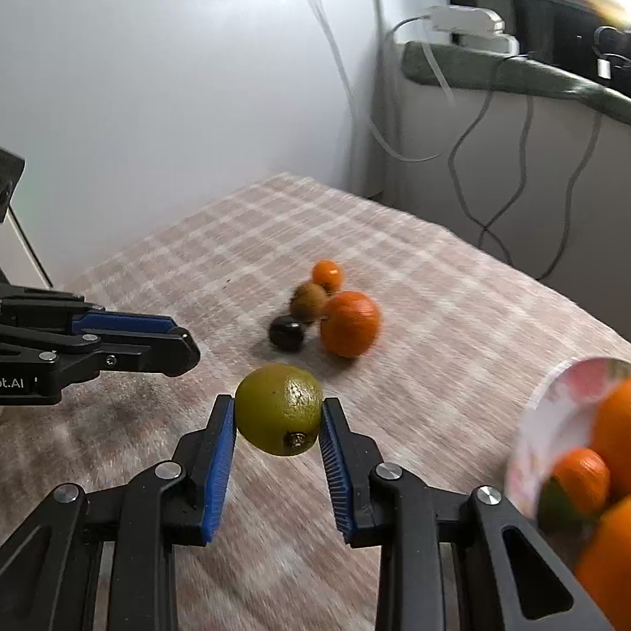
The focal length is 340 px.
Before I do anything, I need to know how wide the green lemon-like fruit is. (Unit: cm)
Approx. 2.9 cm.

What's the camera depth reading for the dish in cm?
Approx. 12.0 cm.

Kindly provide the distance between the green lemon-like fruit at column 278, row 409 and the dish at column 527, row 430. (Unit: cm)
Approx. 11.9 cm.

